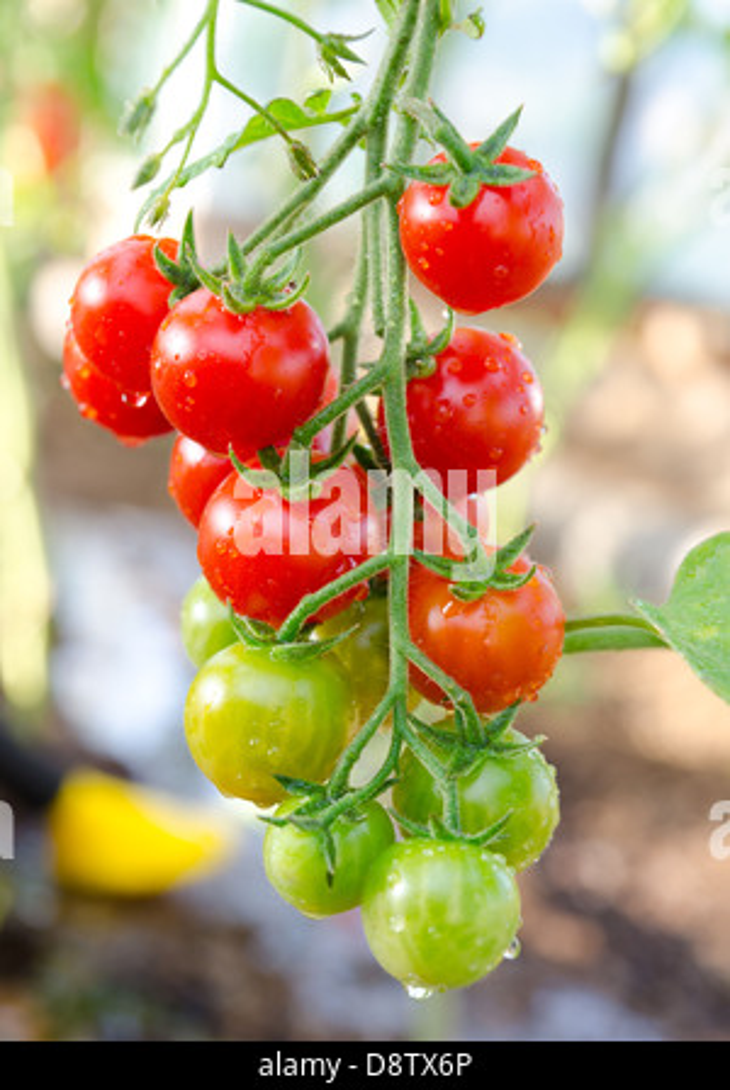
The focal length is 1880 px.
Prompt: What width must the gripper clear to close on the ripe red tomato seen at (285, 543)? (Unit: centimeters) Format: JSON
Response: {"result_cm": 3}

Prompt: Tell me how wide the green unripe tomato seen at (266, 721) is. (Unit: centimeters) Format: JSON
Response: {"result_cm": 3}

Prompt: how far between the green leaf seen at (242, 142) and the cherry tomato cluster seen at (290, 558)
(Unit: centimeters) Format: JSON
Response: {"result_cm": 8}

